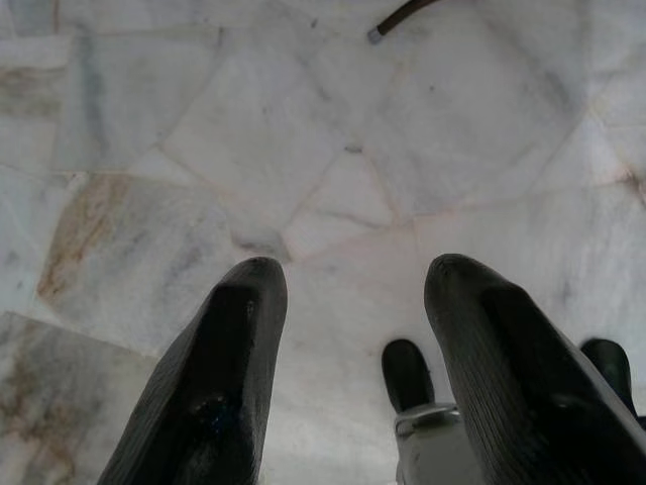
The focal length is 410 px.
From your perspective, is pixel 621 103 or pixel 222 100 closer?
pixel 621 103

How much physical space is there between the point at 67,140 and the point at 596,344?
1067 mm

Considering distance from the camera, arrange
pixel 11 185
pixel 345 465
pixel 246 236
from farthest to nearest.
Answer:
pixel 11 185 > pixel 246 236 > pixel 345 465

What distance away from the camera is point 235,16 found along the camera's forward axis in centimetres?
86.2

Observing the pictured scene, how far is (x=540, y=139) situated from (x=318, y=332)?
508mm

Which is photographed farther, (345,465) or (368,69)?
(368,69)

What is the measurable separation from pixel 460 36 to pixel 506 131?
213mm

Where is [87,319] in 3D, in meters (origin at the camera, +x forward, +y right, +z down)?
(0.784, -0.463, 0.145)

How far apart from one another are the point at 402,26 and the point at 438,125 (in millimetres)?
224

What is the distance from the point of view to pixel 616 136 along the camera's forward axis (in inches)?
27.34

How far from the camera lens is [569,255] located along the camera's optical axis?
2.199 feet

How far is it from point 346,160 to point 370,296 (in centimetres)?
25.1

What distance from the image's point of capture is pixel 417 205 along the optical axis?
71.8cm

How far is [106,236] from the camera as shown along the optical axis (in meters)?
0.81

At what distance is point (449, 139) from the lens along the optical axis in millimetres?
731

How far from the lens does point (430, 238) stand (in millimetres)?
705

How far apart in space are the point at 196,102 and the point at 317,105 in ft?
0.84

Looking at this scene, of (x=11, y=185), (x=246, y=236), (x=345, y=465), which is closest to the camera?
(x=345, y=465)

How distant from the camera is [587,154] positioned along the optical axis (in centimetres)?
69.5

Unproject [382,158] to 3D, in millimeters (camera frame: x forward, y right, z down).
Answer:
(743, 97, -155)

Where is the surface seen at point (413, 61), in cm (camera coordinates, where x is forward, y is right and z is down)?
(77.4, 16.0, -34.6)

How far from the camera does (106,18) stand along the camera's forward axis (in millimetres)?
899

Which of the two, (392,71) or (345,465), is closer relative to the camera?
(345,465)
